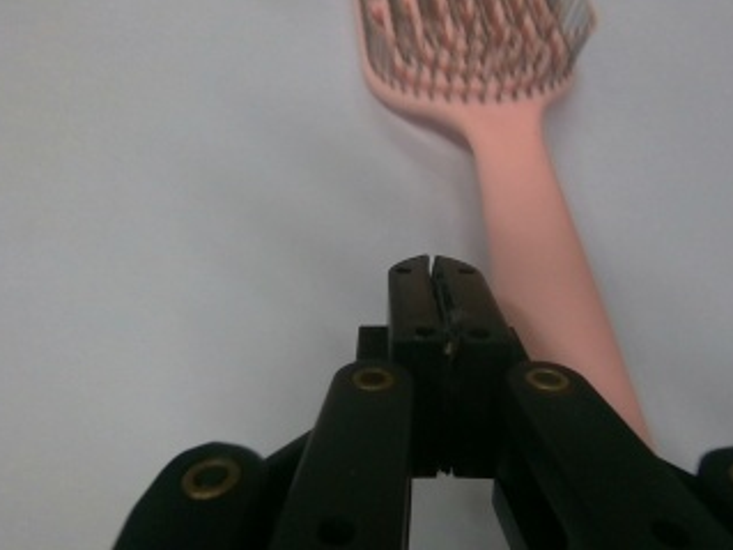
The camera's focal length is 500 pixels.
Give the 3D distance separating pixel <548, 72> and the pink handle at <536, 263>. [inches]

3.1 inches

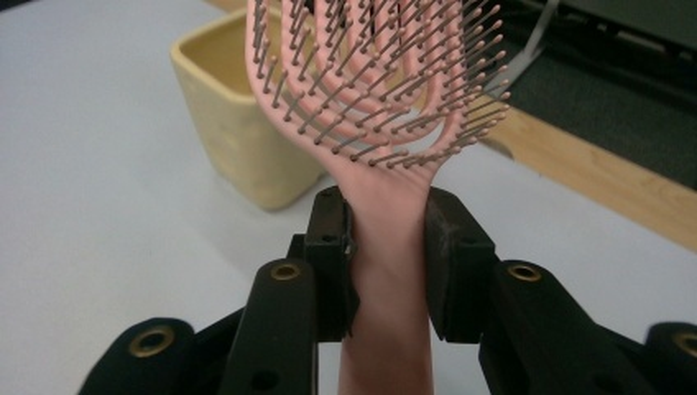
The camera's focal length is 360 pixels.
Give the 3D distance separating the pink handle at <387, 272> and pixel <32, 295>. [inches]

10.3 inches

